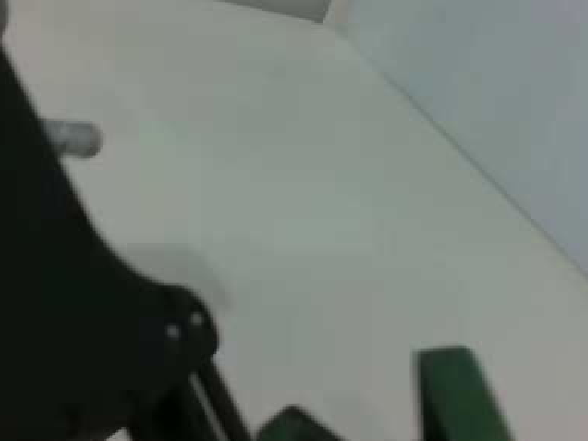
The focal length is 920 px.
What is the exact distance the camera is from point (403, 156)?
1.879 feet

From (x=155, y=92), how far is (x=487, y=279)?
8.28 inches

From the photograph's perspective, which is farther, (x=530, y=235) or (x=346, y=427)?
(x=530, y=235)

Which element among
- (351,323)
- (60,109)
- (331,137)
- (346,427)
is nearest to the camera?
(346,427)

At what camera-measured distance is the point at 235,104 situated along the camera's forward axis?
550mm

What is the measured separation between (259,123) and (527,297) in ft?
0.600

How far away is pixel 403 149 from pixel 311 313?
0.221 meters

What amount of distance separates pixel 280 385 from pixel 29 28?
298 millimetres

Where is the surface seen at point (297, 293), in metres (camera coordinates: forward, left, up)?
(0.398, -0.002, -0.031)

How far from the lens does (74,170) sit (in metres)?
0.418

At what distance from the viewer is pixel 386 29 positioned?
0.680 meters

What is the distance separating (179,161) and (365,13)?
0.295 m

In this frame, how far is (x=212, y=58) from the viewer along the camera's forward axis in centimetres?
59.8

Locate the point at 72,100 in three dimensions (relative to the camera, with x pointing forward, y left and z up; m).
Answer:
(0.480, 0.112, 0.061)

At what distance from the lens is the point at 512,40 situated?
0.568m

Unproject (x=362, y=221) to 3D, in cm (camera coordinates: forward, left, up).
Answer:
(47.7, -3.5, 0.0)

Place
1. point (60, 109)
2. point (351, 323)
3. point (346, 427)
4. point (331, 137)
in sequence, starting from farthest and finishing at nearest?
1. point (331, 137)
2. point (60, 109)
3. point (351, 323)
4. point (346, 427)

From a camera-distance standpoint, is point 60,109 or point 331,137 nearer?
point 60,109

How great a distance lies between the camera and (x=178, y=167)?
45.7 centimetres

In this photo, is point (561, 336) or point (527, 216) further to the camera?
point (527, 216)

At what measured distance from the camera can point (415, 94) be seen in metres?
0.652

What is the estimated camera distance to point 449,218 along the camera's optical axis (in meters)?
0.519

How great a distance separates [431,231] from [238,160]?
110 millimetres
